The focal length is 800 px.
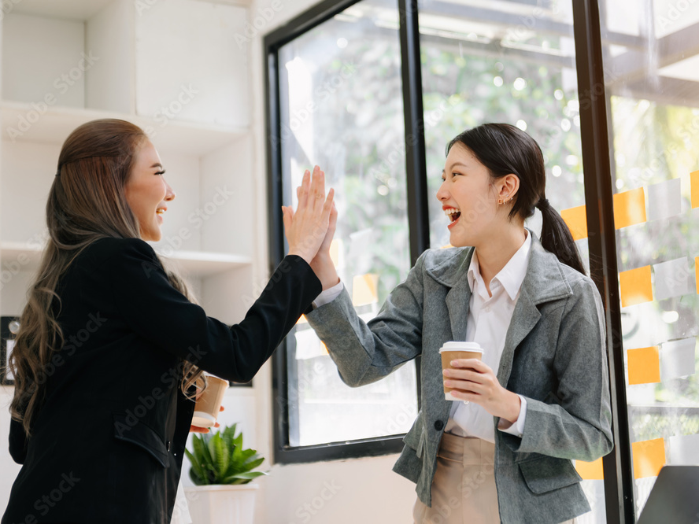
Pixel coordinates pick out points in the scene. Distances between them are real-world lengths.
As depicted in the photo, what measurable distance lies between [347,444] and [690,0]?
206 centimetres

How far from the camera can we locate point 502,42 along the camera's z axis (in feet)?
9.11

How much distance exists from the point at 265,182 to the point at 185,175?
0.51 metres

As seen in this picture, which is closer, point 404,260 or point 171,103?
point 404,260

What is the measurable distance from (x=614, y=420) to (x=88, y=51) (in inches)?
123

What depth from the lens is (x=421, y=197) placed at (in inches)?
122

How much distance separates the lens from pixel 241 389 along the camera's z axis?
383 centimetres

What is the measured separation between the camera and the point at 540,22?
265cm

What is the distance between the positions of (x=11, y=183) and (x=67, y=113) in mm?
455

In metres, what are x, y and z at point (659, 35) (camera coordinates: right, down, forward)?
(0.89, -0.65, 2.30)

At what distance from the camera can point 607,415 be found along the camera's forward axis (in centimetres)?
164

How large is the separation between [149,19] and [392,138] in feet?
4.63

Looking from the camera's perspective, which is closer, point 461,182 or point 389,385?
point 461,182

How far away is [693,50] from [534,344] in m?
1.08

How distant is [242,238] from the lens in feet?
13.2

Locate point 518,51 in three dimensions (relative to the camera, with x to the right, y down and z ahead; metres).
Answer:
(0.57, -0.71, 2.71)

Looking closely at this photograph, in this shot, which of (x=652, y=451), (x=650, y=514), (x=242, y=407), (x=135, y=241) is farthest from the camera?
(x=242, y=407)

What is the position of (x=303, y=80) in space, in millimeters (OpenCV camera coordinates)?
(-222, -875, 3870)

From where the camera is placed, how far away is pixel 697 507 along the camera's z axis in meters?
1.70

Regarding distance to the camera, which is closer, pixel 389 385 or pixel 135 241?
pixel 135 241

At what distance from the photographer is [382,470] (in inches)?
121

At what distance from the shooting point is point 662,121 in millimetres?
2276

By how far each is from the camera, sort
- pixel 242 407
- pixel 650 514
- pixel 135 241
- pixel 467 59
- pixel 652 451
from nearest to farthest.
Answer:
1. pixel 135 241
2. pixel 650 514
3. pixel 652 451
4. pixel 467 59
5. pixel 242 407
